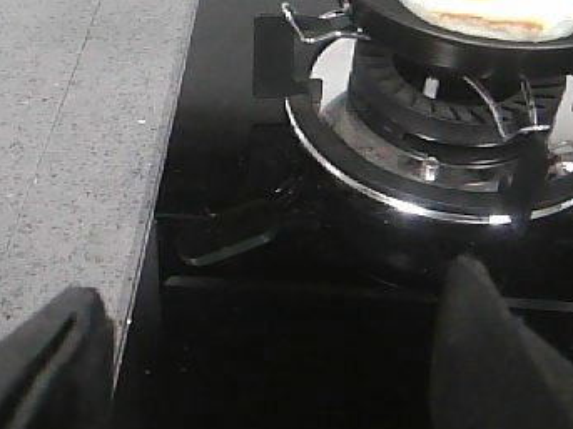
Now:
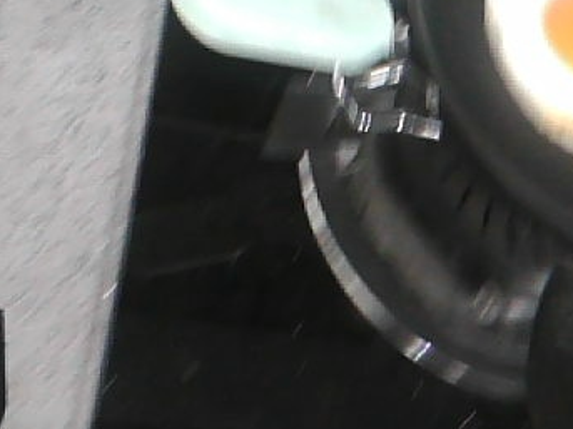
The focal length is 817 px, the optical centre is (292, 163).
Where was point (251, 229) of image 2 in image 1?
[255, 149]
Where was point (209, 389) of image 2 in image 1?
[229, 231]
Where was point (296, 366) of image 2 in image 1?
[293, 217]
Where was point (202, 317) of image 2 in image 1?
[222, 194]
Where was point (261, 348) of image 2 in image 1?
[266, 208]
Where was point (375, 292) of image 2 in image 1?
[345, 165]
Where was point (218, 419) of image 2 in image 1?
[236, 246]
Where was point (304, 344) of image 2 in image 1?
[298, 206]
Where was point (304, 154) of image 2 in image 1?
[287, 97]
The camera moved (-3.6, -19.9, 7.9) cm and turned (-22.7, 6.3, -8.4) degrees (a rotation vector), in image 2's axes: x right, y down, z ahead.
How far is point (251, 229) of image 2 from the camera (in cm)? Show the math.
Same point in image 1: (255, 149)
Lens distortion: small
With the camera's turn undone = (255, 149) rotated by (22.7, -6.3, 8.4) degrees = (184, -210)
Shift in y = -210 - 229 = -439 px
Pixels from centre = -210 - 163 = -373 px
Depth = (focal length · move down - pixels from centre · move ahead) / shift = (817 · (-19.9) - (-373) · 7.9) / (-439) = (-16258.3 - (-2946.7)) / (-439) = -13311.6 / (-439) = 30.3 cm
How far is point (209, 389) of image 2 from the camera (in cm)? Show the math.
Same point in image 1: (229, 231)
Lens distortion: small
With the camera's turn undone = (229, 231) rotated by (22.7, -6.3, 8.4) degrees = (146, -120)
Shift in y = -120 - 389 = -509 px
Pixels from centre = -120 - 163 = -283 px
Depth = (focal length · move down - pixels from centre · move ahead) / shift = (817 · (-19.9) - (-283) · 7.9) / (-509) = (-16258.3 - (-2235.7)) / (-509) = -14022.6 / (-509) = 27.5 cm
